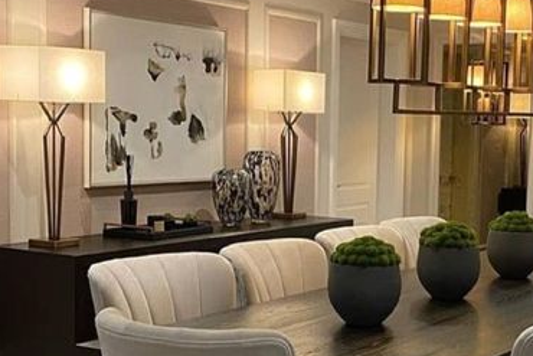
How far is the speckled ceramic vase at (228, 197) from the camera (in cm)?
584.8
